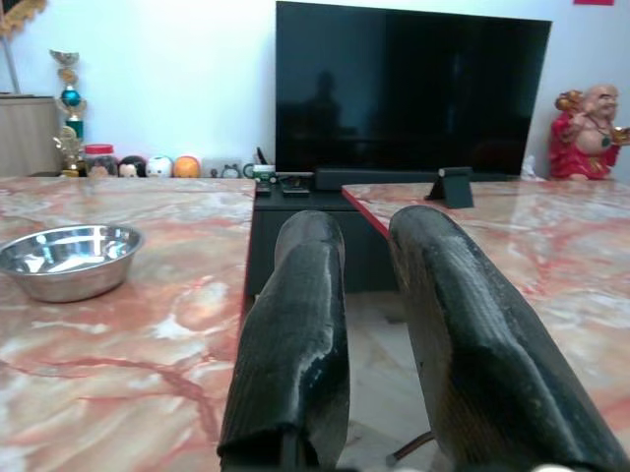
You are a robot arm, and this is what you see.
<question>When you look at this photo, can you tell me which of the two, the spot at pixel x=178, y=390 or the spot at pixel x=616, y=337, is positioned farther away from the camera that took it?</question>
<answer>the spot at pixel x=616, y=337</answer>
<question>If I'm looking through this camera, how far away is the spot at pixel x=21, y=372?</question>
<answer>about 28.9 centimeters</answer>
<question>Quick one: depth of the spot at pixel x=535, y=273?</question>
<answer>about 47.7 centimeters</answer>
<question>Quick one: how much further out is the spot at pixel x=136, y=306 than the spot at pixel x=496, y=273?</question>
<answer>about 31.5 centimeters</answer>
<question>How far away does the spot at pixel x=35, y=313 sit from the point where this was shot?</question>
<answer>about 36.6 centimeters</answer>
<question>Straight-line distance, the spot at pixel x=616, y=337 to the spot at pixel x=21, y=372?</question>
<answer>about 48.9 centimeters</answer>
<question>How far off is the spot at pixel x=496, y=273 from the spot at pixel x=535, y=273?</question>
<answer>about 47.3 centimeters</answer>
